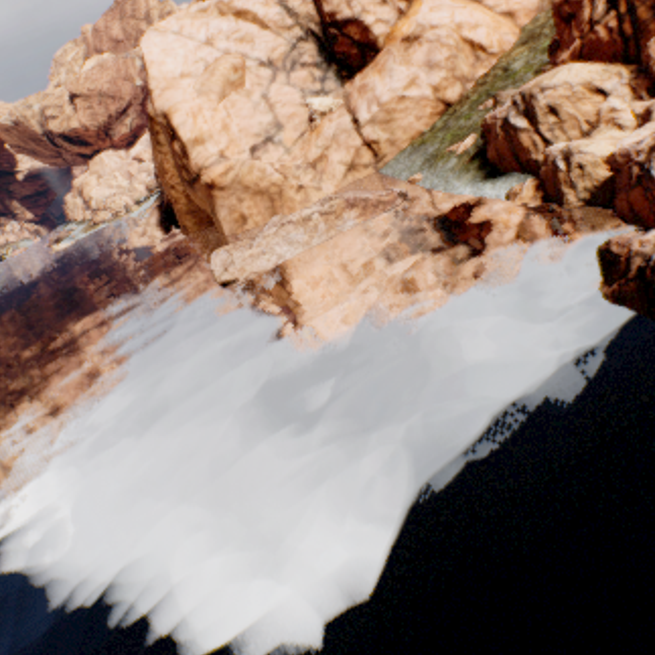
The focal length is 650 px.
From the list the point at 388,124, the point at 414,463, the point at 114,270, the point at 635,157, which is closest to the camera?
the point at 414,463

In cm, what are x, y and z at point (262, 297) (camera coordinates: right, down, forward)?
(-350, -175, 3465)

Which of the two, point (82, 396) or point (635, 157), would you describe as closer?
point (635, 157)

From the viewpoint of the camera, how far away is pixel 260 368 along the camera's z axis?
87.8ft

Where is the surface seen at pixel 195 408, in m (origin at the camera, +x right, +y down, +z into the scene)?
(-5.18, 3.00, 26.01)

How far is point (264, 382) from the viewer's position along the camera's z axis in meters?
25.4

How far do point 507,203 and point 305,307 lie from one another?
1100cm

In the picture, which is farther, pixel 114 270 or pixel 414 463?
pixel 114 270

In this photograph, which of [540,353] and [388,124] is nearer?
[540,353]

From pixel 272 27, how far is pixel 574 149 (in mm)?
41377

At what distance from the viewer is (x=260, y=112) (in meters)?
57.2

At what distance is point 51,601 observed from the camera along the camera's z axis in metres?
18.9

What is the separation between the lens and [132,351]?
118 ft

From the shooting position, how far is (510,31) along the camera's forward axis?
51614mm

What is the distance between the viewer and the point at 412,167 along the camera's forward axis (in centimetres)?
4500

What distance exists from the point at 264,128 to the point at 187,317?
86.7 feet

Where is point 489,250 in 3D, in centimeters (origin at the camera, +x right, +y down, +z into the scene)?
(668, -331, 2720)

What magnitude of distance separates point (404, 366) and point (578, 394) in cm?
619

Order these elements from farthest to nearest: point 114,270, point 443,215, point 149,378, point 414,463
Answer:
point 114,270, point 443,215, point 149,378, point 414,463

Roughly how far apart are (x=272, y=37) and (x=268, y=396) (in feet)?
151

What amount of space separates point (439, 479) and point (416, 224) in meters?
20.3

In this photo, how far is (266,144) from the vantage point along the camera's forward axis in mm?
56948

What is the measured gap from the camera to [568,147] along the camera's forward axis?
27269mm
